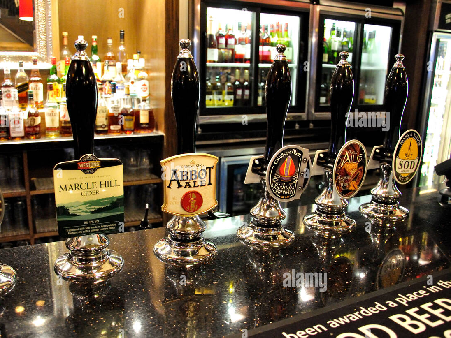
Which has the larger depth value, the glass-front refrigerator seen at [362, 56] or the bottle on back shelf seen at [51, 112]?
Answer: glass-front refrigerator
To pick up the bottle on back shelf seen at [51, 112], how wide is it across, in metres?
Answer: 0.07
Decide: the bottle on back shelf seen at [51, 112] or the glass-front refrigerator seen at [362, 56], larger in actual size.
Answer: glass-front refrigerator
